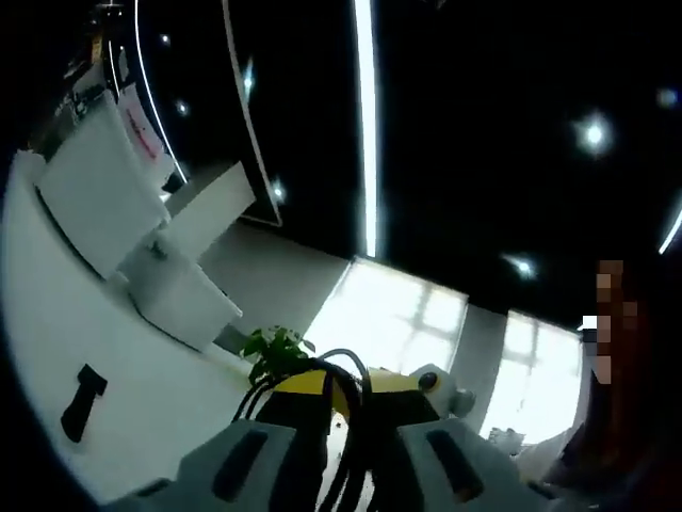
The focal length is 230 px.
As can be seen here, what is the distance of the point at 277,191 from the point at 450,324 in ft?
9.824

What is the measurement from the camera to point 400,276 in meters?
3.088

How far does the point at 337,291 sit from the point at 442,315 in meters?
1.442

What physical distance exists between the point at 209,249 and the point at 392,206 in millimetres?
3479

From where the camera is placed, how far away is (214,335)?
2.291 feet

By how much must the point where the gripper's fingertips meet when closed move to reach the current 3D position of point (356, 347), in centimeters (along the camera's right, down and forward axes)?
(9.7, 98.2, 238.8)

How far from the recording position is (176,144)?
331.2cm

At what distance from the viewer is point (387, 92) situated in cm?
161.4

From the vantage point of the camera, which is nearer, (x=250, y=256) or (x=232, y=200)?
(x=232, y=200)

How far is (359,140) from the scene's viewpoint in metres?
2.148

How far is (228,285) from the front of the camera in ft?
10.439

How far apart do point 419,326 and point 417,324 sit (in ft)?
0.130

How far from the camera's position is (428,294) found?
2864mm

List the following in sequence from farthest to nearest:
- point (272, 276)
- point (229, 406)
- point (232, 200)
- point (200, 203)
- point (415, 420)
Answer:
point (272, 276)
point (232, 200)
point (200, 203)
point (229, 406)
point (415, 420)

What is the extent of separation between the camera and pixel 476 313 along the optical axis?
2.567m

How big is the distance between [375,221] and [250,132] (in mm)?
1905

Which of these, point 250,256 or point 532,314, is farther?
point 250,256

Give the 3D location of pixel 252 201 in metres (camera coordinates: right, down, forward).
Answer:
(-1.489, -0.903, 3.162)

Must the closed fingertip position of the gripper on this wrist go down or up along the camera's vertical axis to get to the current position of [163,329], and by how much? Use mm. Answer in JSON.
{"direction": "down", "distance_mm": 162}

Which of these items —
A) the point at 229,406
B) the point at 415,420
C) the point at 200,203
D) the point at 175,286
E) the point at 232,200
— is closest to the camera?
the point at 415,420

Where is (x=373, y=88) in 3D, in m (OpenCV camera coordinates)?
(0.184, -1.261, 1.292)

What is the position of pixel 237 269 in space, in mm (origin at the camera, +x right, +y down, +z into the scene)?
(-1837, 160, 3385)

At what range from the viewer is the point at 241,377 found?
31.42 inches

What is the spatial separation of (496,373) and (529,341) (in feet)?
2.423

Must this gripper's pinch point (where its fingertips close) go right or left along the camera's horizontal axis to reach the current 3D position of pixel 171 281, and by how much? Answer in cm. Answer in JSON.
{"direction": "left", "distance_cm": 49.4}

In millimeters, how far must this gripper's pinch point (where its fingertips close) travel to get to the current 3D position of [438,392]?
152
